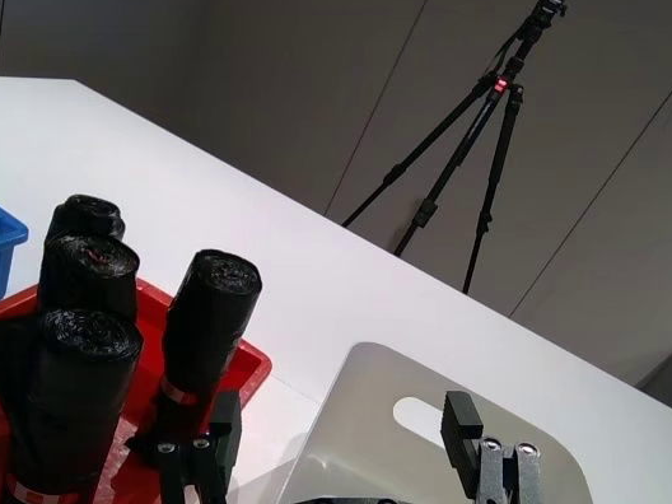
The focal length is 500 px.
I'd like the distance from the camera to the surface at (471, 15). 2.49 metres
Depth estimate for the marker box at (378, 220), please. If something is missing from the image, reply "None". None
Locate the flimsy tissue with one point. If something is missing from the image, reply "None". None
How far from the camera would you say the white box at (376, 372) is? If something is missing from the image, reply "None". 0.43 metres
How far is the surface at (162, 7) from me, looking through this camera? 2.10 metres
